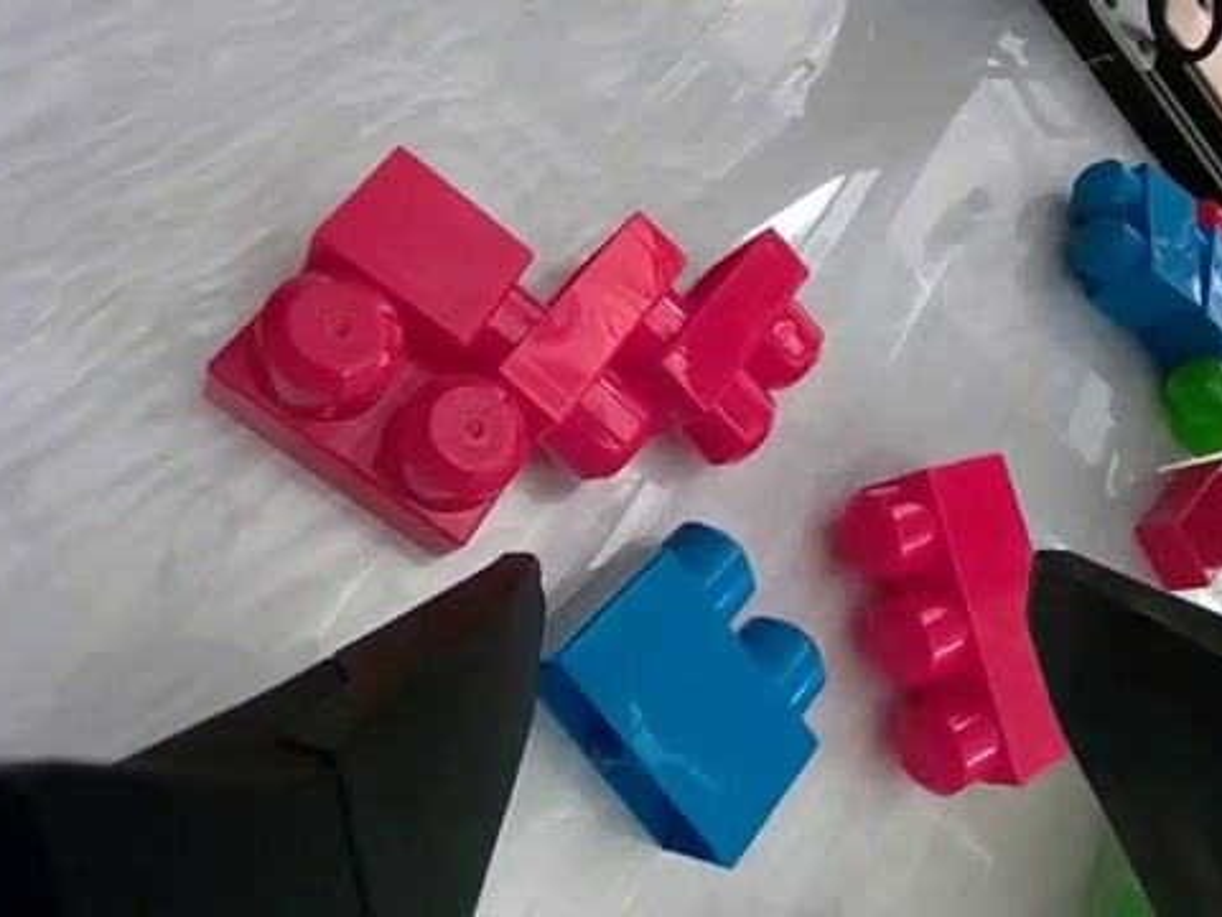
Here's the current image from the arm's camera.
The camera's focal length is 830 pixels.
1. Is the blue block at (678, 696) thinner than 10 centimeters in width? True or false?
true
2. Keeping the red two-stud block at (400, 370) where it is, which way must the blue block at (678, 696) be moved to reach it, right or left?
left
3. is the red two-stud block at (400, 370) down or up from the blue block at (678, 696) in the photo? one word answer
up
